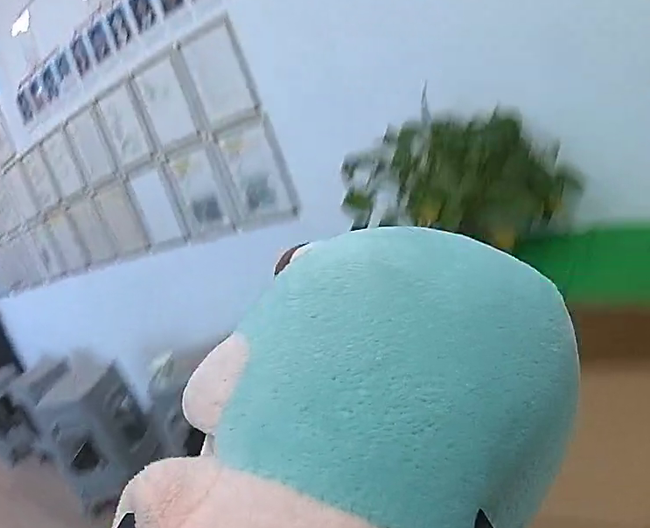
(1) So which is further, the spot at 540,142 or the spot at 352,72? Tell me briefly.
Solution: The farther one is the spot at 352,72.
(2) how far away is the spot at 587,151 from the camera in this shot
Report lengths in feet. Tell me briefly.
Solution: I'd estimate 4.4 ft.
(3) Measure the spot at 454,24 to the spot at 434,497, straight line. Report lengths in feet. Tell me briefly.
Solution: About 5.1 ft apart.
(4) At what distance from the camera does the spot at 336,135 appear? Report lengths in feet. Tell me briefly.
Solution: Estimated at 5.8 ft.
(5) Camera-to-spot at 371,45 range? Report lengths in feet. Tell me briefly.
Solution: Maybe 5.2 ft.
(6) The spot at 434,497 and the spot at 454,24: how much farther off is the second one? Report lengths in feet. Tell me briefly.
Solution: Roughly 4.3 ft.
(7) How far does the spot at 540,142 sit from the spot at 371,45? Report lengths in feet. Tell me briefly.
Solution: Close to 1.9 ft.
